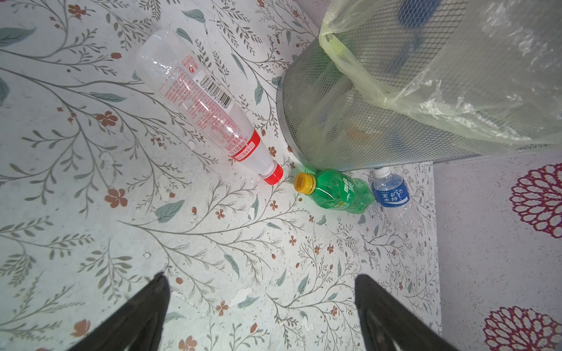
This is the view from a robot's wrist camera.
Horizontal position check: is the green bottle near [338, 192] right or left of the white bottle near [168, 68] in the image? -> Right
The white bottle near [168, 68] is fixed in place. Closer to the camera or farther from it: which way does the green bottle near [338, 192] have to go to reach it? -> Closer
which way does the green bottle near [338, 192] move in the image to get to the white bottle near [168, 68], up or down? -> Up
